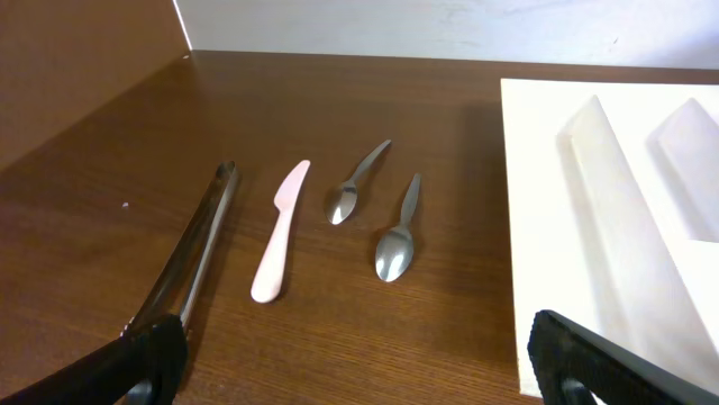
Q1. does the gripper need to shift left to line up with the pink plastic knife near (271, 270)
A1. Yes.

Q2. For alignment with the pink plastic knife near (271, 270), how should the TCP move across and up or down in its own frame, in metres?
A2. It's 0.068 metres left and 0.097 metres down.

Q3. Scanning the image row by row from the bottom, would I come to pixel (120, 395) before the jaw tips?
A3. Yes.

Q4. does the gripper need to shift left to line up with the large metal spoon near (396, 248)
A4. No.

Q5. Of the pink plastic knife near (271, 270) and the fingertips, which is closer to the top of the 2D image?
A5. The pink plastic knife near (271, 270) is nearer the top of the 2D image than the fingertips.

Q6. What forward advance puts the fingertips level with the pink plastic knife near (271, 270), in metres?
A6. I'd say 0.158 metres.

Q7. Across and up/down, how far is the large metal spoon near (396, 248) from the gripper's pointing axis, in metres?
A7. Move 0.027 metres right and 0.079 metres down.

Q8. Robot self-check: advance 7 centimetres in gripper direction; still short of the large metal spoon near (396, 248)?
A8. Yes.

